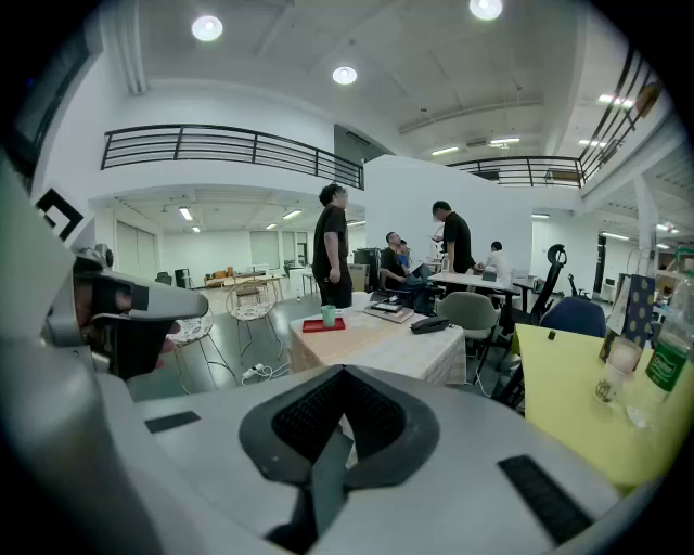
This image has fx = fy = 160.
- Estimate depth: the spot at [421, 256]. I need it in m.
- 3.404 meters.
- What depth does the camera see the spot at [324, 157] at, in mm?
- 3469 millimeters.
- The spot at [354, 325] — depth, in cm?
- 76.0 centimeters.
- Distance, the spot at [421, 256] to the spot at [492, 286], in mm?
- 2363 millimeters.
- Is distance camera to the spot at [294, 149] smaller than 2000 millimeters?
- No.
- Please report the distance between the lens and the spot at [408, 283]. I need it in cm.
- 229.9 centimeters.
